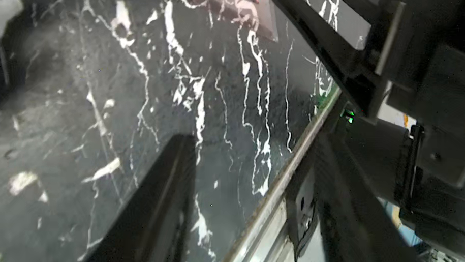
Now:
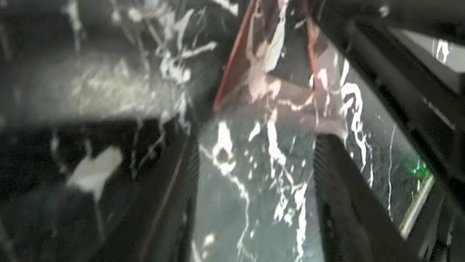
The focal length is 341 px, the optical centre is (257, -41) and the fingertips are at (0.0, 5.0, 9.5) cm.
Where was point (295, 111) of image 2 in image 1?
[189, 8]
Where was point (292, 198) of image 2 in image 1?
[190, 87]
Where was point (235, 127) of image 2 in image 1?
[133, 8]
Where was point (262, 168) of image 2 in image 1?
[160, 52]
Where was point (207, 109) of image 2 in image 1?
out of view
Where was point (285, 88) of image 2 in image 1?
out of view
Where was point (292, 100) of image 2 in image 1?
out of view
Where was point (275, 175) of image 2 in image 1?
[173, 62]
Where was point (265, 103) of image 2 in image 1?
out of view
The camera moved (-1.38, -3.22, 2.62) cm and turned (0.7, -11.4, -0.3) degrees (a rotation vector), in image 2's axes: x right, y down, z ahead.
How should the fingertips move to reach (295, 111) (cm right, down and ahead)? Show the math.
In image 1: (189, 8)
Lens distortion: small
Corrected for the turn = (189, 8) rotated by (-0.7, 11.4, 0.3) degrees = (257, 11)
Shift in y = 11 − 111 = -100 px
Pixels from centre = 11 − (-41) = 52 px
Depth = (focal length × move down − pixels from centre × move ahead) ÷ shift = (341 × (-3.22) − 52 × 2.62) ÷ (-100) = (-1098.02 − 136.24) ÷ (-100) = -1234.26 ÷ (-100) = 12.3 cm
Right of the camera ≈ 1.4 cm
Down from the camera ≈ 5.1 cm
Offset = (right, down, depth) − fingertips = (1.4, 5.1, 12.3) − (0.0, 5.0, 9.5) = (1.4, 0.1, 2.8) cm
Between the fingers? no
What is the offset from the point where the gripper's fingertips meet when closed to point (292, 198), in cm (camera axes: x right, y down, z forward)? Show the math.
In image 1: (190, 87)
Lens distortion: small
Corrected for the turn = (190, 87) rotated by (-0.7, 11.4, 0.3) degrees = (258, 89)
Shift in y = 89 − 198 = -109 px
Pixels from centre = 89 − (-41) = 130 px
Depth = (focal length × move down − pixels from centre × move ahead) ÷ shift = (341 × (-3.22) − 130 × 2.62) ÷ (-109) = (-1098.02 − 340.6) ÷ (-109) = -1438.62 ÷ (-109) = 13.2 cm
Right of the camera ≈ 1.3 cm
Down from the camera ≈ 8.6 cm
Offset = (right, down, depth) − fingertips = (1.3, 8.6, 13.2) − (0.0, 5.0, 9.5) = (1.3, 3.6, 3.7) cm
Between the fingers? no
